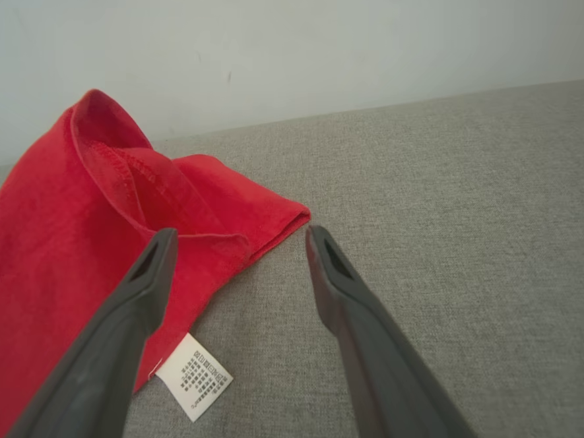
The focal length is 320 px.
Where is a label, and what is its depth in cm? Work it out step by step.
Position in the image: (194, 376)
Edge pixels: (169, 356), (214, 401)
Span in the image = √((214 − 169)² + (401 − 356)²) = 64 px
True span ≈ 3.0 cm
Depth = focal length × true span ÷ span in the image = 320 × 3.0 ÷ 64 = 15.0 cm
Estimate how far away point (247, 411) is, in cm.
13.5
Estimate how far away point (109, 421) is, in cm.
5.9
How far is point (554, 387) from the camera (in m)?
0.120
